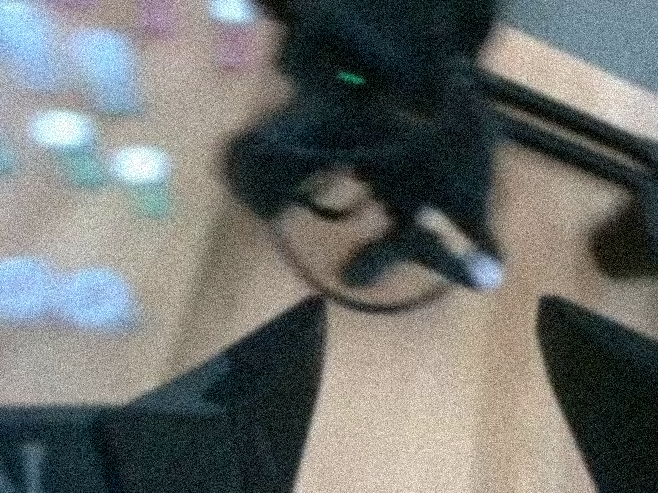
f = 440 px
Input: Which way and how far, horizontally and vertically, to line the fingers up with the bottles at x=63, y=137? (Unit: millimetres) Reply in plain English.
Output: Translate 220 mm left and 23 mm up.
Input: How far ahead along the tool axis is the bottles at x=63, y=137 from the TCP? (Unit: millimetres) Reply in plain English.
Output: Around 188 mm to go.
